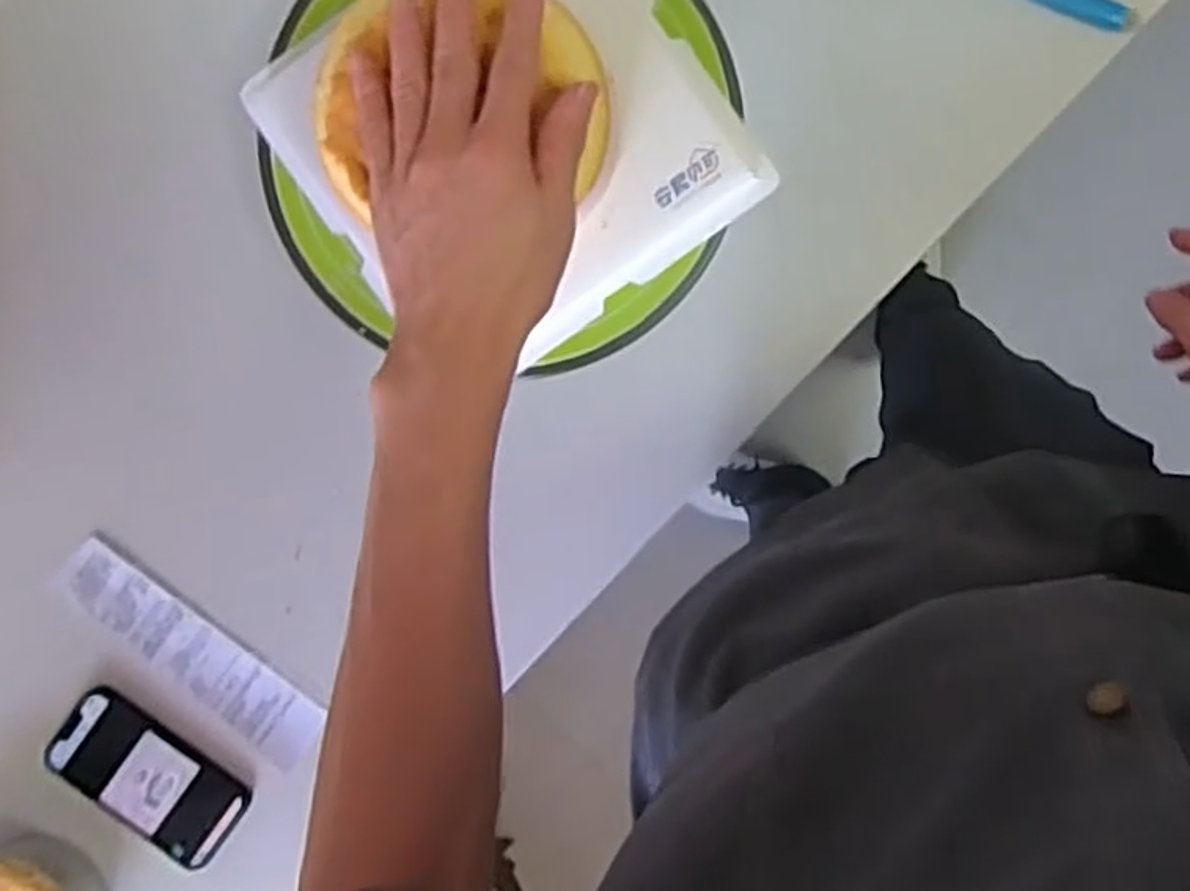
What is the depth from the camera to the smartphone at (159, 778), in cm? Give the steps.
Opposite edges: (67, 716), (230, 834)
Real size parallel to the image plane ≈ 15.2 cm
Apparent size = √((230 − 67)² + (834 − 716)²) = 201 px
Focal length ≈ 950 px
Distance from the camera = focal length × real size ÷ apparent size = 950 × 15.2 ÷ 201 = 71.8 cm
